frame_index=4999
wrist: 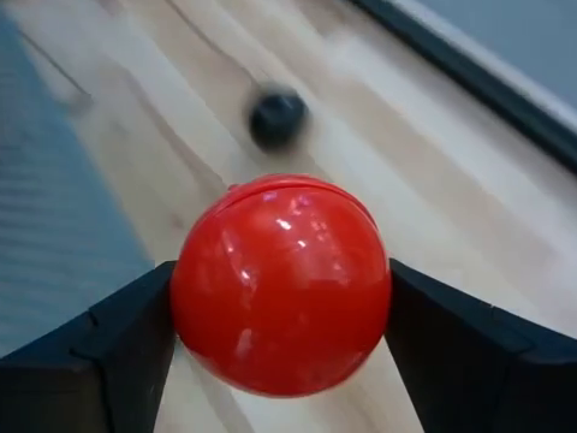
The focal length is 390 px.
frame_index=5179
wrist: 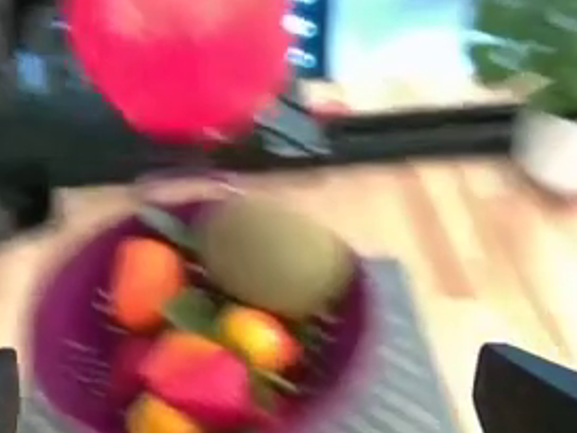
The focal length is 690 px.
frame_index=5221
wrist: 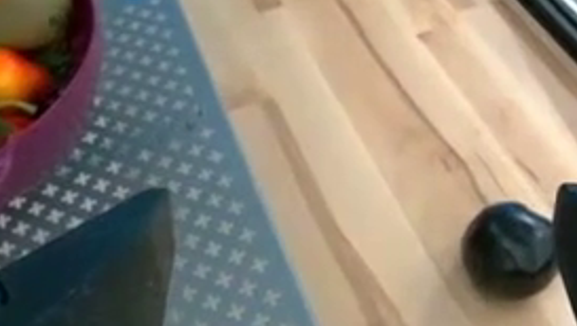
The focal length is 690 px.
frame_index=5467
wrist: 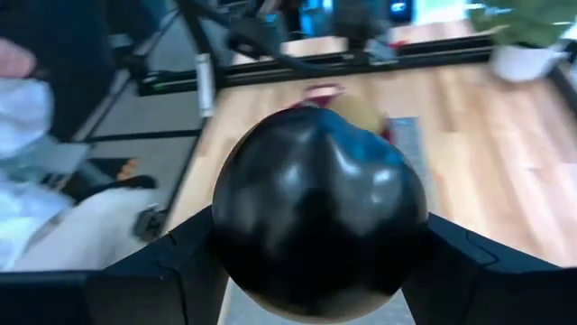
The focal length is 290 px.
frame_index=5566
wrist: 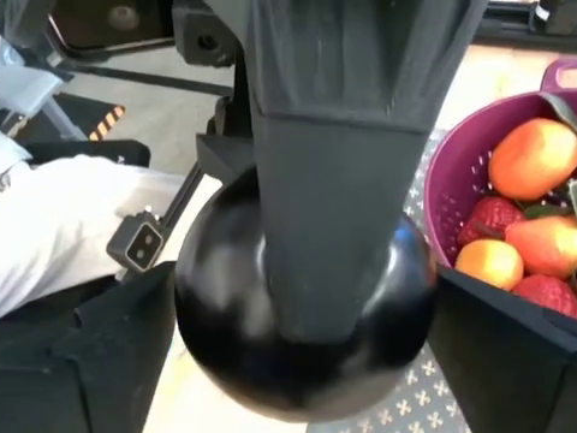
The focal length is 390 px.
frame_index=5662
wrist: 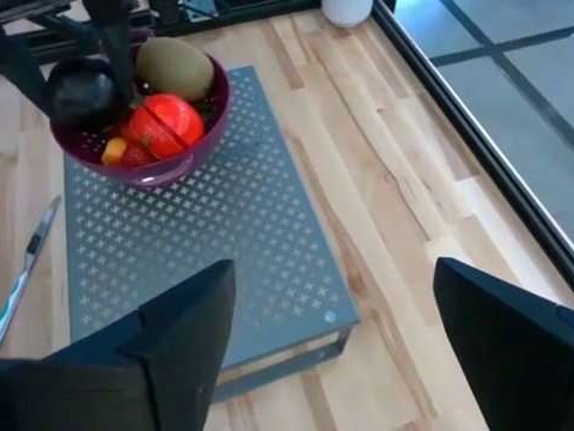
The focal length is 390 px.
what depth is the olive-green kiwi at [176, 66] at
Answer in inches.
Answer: 14 inches.
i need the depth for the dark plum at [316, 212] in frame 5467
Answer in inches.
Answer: 3 inches.
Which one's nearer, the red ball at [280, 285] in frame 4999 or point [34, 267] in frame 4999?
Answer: The red ball at [280, 285] in frame 4999.
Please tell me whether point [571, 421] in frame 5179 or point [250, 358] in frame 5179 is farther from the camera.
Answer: Point [250, 358] in frame 5179.
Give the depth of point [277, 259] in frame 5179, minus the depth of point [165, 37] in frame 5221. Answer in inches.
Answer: -4 inches.
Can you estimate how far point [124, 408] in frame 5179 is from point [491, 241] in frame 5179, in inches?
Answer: 17 inches.
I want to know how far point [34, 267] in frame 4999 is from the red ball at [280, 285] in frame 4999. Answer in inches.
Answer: 8 inches.
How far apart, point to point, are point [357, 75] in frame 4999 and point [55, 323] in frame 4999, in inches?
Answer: 13 inches.
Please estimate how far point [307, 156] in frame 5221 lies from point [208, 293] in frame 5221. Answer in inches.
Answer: 9 inches.
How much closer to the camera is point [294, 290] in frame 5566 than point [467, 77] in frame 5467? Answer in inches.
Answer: 21 inches.
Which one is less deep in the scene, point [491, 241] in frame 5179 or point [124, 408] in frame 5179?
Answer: Point [124, 408] in frame 5179.
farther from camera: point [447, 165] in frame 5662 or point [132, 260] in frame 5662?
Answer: Point [447, 165] in frame 5662.
